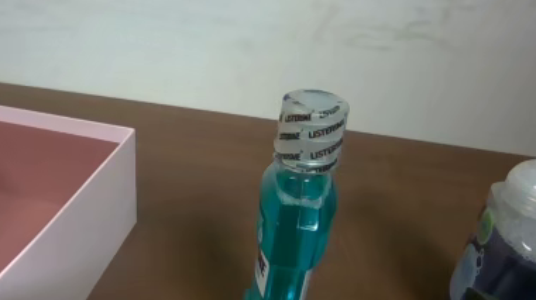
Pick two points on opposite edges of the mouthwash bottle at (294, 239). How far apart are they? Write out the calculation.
Physical size ≈ 3.3 cm
Opposite edges: (257, 234), (326, 244)
Size in pixels = √((326 - 257)² + (244 - 234)²) = 70 px
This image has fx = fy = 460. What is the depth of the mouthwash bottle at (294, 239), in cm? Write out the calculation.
Distance = focal length · physical size / size in pixels = 460 · 3.3 / 70 = 21.7 cm
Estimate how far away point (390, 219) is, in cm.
44.2
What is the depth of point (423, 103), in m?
0.578
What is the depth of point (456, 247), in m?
0.408
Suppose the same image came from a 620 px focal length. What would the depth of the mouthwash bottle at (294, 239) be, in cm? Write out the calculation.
Distance = focal length · physical size / size in pixels = 620 · 3.3 / 70 = 29.2 cm
